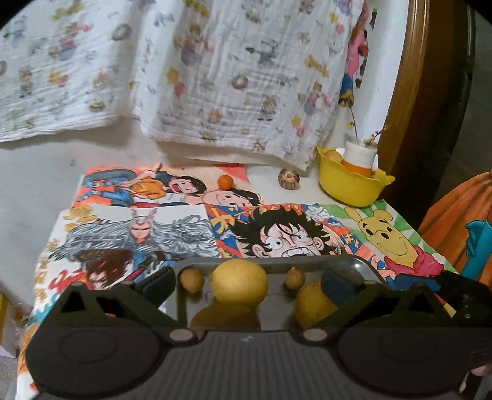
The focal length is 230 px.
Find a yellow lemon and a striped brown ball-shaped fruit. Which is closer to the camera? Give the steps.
Yellow lemon: pixel (239, 282), depth ≈ 21.7 cm
Striped brown ball-shaped fruit: pixel (289, 178), depth ≈ 52.7 cm
Comparison: 21.7 < 52.7
Closer: yellow lemon
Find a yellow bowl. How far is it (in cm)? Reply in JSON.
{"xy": [351, 191], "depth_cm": 49.8}
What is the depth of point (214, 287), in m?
0.22
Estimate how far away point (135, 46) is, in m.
0.30
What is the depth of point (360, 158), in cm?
48.7
